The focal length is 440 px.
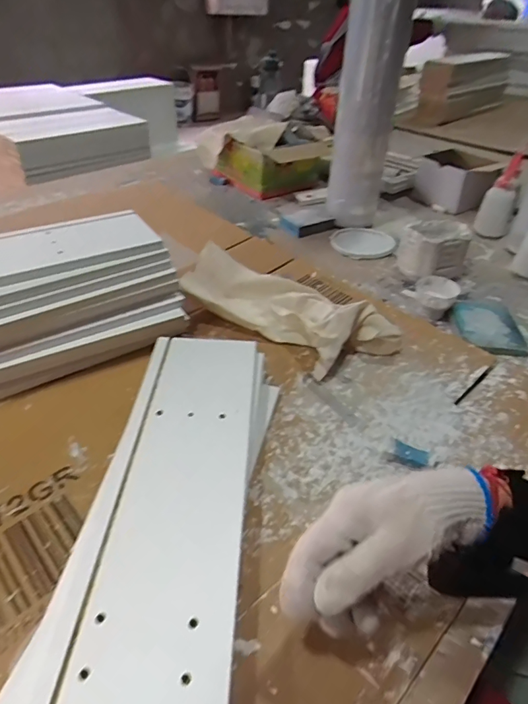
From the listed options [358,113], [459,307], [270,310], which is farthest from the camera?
[358,113]

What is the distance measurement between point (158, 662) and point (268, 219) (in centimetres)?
86.2

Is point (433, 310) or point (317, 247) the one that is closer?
point (433, 310)

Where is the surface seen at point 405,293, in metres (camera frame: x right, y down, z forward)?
(0.246, -0.102, 0.772)

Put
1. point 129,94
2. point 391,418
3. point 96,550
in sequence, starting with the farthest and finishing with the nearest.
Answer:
1. point 129,94
2. point 391,418
3. point 96,550

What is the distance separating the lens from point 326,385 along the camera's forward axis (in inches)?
22.93

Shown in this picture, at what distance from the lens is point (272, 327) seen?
2.154 feet

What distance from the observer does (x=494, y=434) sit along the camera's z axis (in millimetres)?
519

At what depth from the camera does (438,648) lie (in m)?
0.356

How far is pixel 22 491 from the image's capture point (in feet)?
1.460

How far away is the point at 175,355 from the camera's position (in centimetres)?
51.8

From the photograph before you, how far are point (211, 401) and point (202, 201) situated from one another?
2.440 feet

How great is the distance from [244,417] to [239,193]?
2.587 feet

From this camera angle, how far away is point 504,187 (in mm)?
924

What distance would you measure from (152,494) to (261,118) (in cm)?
109.8

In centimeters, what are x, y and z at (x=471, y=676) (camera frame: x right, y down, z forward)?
(16.0, 25.1, 34.3)

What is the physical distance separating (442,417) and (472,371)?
0.101 m

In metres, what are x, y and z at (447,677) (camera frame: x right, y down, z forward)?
(0.141, 0.250, 0.342)

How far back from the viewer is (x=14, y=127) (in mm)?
1889

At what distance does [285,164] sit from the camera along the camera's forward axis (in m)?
1.042

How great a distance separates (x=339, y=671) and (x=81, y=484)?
29.2cm

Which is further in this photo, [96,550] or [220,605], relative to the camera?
[96,550]

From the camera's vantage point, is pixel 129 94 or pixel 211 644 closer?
pixel 211 644
